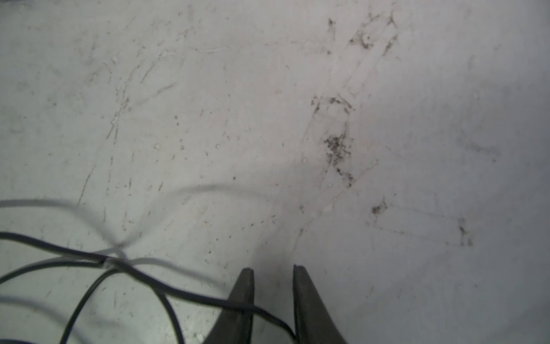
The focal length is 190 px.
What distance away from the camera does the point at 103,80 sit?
11.3 centimetres

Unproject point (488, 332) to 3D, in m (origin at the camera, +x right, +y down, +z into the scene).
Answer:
(0.105, 0.075, 0.093)

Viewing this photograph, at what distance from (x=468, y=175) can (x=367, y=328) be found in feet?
0.30

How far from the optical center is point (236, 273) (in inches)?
3.93

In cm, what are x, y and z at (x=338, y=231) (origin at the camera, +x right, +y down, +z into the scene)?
(3.5, 3.2, 10.0)

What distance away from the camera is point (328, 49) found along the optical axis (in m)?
0.11

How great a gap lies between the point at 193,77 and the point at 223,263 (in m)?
0.10

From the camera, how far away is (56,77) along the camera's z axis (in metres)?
0.11

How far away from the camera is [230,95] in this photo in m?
0.11

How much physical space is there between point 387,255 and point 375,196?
0.093ft

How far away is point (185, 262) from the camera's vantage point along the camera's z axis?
0.10 m

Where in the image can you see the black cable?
(177, 292)

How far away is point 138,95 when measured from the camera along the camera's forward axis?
11.2cm

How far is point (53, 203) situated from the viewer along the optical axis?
0.11 metres
